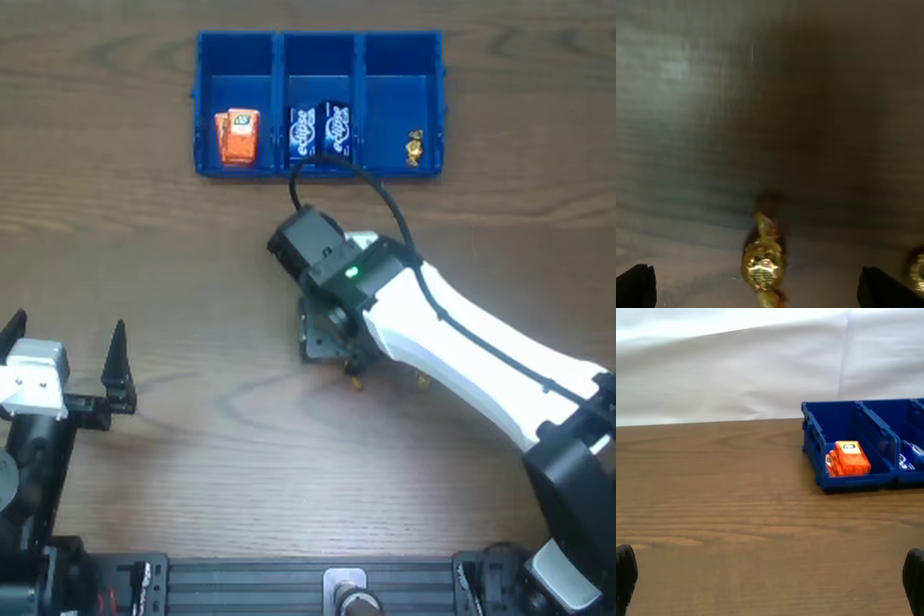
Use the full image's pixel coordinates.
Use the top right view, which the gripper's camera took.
The along-axis distance from the fingertips to the gold-wrapped candy at (762, 262) works out to 1 in.
